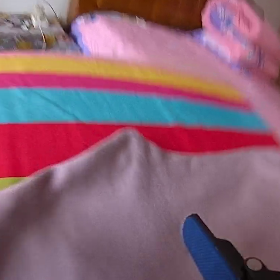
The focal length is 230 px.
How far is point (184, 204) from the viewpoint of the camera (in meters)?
0.196

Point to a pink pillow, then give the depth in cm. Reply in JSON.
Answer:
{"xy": [121, 35], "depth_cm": 85.3}

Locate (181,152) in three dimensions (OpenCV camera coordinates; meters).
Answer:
(0.048, 0.014, 0.259)

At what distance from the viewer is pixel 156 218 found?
174 millimetres

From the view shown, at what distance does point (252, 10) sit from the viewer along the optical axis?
1110 millimetres

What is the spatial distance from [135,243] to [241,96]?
484 mm

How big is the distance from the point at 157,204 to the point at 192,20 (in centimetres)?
161.6

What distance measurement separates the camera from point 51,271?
0.383 feet

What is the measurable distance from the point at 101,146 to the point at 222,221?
0.444ft

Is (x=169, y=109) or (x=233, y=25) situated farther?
(x=233, y=25)

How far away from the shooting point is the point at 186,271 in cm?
15.3

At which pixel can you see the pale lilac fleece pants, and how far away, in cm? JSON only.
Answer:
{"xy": [92, 265], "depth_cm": 13.1}

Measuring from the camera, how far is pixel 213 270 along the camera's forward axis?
84 millimetres

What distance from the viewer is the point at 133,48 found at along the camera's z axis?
78.4 cm

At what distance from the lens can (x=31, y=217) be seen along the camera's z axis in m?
0.134

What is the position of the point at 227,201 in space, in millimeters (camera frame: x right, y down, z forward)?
(94, 62, 219)

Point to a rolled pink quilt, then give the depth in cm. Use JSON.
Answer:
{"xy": [245, 31], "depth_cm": 118.3}

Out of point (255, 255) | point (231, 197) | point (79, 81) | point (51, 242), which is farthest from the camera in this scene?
point (79, 81)

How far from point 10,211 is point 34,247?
3.0 centimetres

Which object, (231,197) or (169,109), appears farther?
(169,109)

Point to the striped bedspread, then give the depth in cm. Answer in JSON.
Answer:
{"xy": [19, 108], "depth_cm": 21.0}
